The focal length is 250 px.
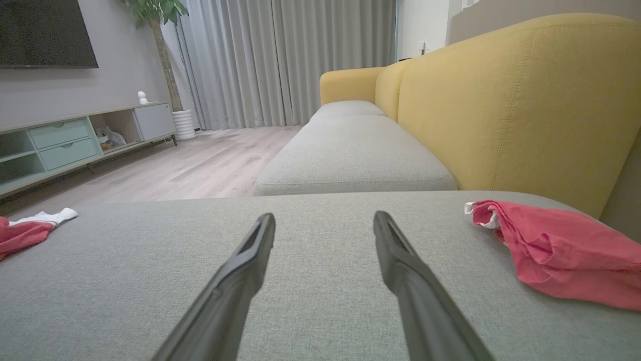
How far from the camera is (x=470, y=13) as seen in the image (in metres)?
1.202

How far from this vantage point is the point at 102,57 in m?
2.305

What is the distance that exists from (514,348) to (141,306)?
0.334 meters

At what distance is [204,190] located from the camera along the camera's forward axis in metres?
1.551

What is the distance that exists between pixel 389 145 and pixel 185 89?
373.3cm

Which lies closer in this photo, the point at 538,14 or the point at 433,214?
the point at 433,214

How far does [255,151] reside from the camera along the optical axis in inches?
92.95

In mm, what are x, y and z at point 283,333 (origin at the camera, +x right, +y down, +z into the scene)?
(-31, 112, 206)

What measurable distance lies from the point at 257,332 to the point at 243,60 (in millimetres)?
3927

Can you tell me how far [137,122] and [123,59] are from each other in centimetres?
84.1

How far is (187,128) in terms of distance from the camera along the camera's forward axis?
3117 mm

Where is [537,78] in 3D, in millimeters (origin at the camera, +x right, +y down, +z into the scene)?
(414, -233, 452)

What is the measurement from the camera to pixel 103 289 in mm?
265

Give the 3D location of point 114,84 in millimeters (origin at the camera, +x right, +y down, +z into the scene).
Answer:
(-2111, -1187, 2437)

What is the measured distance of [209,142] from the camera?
2.931 metres

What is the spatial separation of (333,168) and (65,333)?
573 millimetres

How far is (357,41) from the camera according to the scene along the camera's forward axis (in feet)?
10.453

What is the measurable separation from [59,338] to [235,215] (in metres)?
0.237

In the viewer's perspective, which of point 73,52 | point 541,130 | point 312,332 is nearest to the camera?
point 312,332

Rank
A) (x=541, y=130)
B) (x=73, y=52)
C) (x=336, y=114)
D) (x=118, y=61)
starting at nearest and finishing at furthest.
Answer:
(x=541, y=130) < (x=336, y=114) < (x=73, y=52) < (x=118, y=61)

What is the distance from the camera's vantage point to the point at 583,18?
17.01 inches

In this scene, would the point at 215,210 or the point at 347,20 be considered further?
the point at 347,20

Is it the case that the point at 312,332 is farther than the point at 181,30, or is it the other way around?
the point at 181,30
